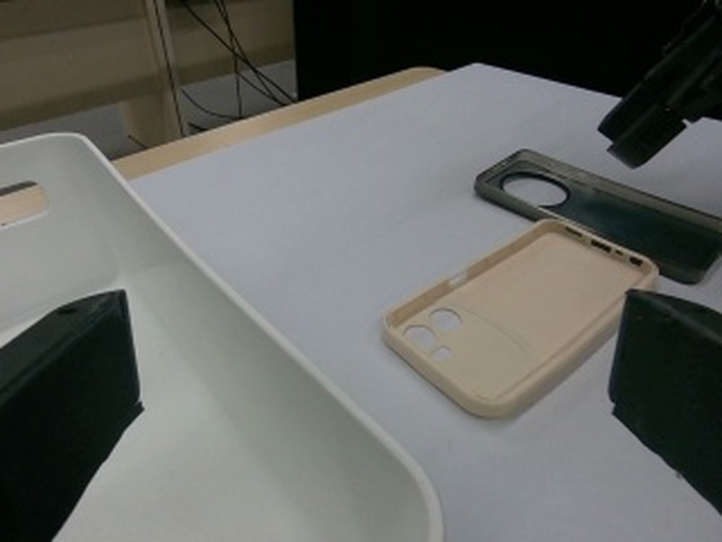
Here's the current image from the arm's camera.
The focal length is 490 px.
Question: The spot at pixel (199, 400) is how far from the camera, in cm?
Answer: Maybe 23.3 cm.

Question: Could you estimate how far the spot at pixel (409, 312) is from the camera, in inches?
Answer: Close to 11.2 in.

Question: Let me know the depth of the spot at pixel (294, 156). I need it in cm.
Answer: 45.0 cm, roughly.

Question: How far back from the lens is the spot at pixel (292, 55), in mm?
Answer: Approximately 1810 mm.

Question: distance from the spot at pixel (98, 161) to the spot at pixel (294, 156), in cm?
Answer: 23.3 cm or so.

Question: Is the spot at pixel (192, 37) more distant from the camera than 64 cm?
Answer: Yep.

